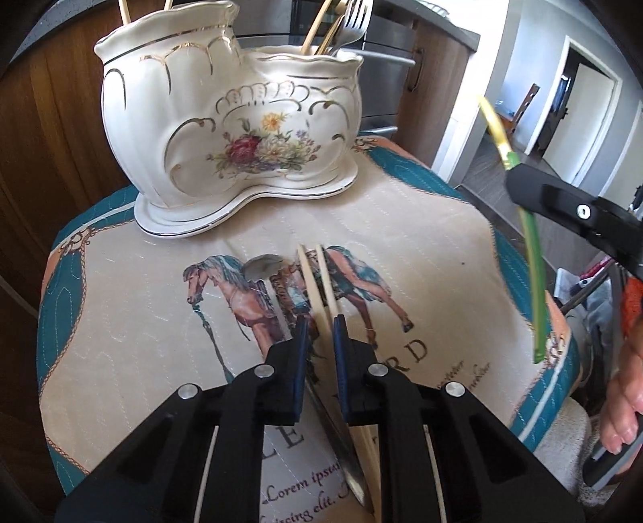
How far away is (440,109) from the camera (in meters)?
0.748

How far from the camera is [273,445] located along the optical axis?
9.5 centimetres

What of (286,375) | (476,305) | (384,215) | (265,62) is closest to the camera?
(286,375)

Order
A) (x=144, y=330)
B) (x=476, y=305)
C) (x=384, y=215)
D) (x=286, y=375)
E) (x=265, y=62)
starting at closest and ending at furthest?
(x=286, y=375), (x=265, y=62), (x=144, y=330), (x=476, y=305), (x=384, y=215)

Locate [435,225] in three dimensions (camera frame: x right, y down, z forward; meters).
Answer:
(0.101, -0.034, 0.196)

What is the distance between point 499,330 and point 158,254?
253mm

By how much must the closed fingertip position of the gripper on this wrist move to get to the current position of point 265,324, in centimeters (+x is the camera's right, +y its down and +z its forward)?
(-2.9, -0.1, 0.4)

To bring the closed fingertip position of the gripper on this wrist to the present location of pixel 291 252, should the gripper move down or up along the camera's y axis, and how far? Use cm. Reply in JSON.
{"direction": "up", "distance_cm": 4.2}

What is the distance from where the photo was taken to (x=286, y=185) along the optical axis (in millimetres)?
169

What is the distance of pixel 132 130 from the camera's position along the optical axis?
8.1 cm

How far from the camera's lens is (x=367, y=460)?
91 mm

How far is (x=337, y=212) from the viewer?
0.192 meters

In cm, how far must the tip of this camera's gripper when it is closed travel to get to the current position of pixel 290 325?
1.6

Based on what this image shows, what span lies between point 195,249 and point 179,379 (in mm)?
89

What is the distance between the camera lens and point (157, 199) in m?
0.127

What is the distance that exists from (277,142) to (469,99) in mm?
1056

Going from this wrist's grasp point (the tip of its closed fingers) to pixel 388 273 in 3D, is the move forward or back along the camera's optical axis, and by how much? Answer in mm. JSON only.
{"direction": "forward", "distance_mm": 31}

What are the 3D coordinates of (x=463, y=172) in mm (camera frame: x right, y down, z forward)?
(792, -497, 1112)

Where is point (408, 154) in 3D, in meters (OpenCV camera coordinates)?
(0.114, -0.138, 0.276)

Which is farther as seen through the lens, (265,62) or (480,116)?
(480,116)

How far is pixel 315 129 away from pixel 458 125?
3.481 feet

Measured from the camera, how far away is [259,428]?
0.054 m

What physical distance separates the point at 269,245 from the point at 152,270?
0.087 meters

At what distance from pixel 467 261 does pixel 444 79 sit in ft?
2.836

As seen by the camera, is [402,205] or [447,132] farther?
[447,132]

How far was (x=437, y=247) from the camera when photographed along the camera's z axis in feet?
0.590

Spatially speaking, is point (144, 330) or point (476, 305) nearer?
point (144, 330)
